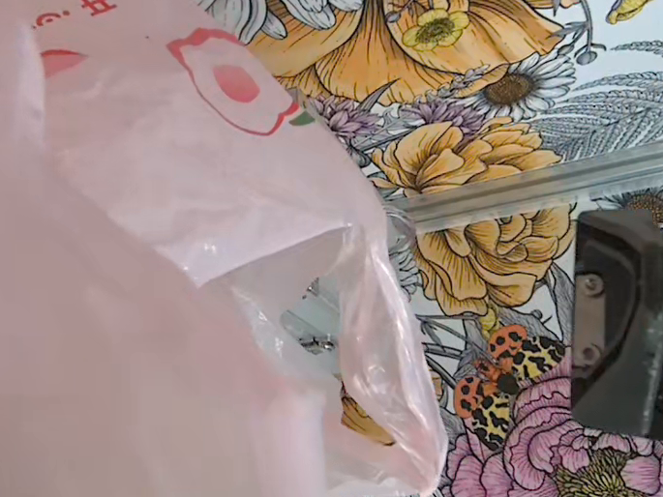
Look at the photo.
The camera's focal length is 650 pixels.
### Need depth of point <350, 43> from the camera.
68.2cm

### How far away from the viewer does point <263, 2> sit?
62.1cm

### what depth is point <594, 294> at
22.6cm

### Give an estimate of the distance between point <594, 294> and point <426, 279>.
76.4cm

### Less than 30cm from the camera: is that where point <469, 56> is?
No

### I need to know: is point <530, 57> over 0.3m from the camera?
Yes

